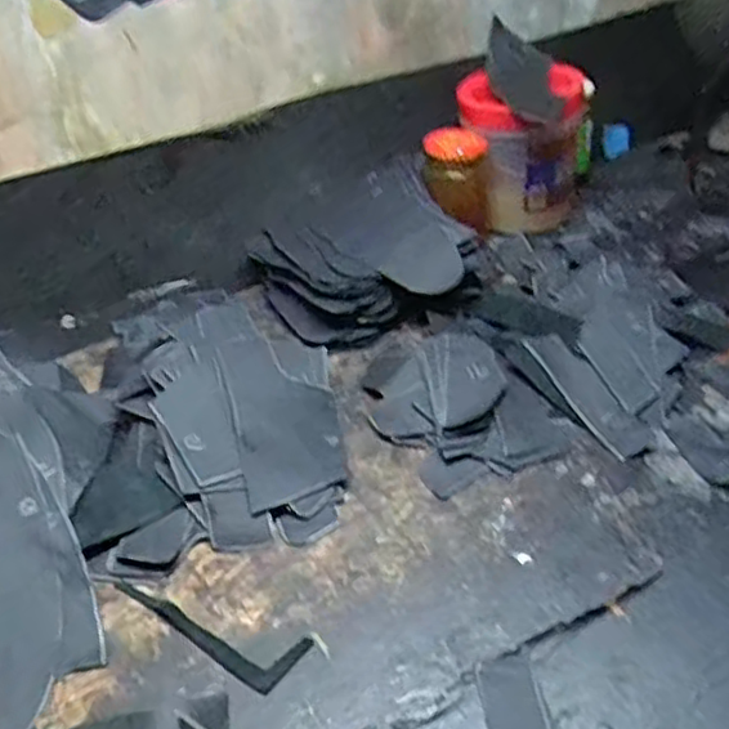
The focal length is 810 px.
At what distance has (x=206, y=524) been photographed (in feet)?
1.768

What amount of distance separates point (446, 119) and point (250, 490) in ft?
1.438

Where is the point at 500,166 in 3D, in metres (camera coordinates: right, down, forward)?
(0.132, -0.192, 0.779)

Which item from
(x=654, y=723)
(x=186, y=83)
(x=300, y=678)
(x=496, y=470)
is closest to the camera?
(x=654, y=723)

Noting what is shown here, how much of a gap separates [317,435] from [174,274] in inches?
12.07

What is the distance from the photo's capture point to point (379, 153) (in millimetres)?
817

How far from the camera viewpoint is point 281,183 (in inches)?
31.51

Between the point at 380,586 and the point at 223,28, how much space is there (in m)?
0.512

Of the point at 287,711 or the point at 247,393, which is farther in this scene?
the point at 247,393

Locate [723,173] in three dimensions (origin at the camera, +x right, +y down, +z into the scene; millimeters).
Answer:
(395, -210, 879)

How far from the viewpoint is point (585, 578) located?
48.6cm

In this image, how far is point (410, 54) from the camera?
0.802m

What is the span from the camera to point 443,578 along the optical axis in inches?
19.53

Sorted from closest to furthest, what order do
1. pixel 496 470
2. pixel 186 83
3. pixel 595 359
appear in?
pixel 496 470 → pixel 595 359 → pixel 186 83

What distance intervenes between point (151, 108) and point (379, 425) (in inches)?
14.25

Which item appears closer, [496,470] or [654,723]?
[654,723]

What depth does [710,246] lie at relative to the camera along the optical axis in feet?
2.490

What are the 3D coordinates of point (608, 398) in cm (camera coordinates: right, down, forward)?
(18.1, 2.5, 59.5)

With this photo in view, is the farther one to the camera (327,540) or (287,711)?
(327,540)

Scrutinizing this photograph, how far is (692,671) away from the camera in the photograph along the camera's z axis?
0.431 metres

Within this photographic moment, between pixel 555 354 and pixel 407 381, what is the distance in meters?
0.118

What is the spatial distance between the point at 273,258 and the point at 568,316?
0.901 ft

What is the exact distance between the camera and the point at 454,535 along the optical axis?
52.2cm
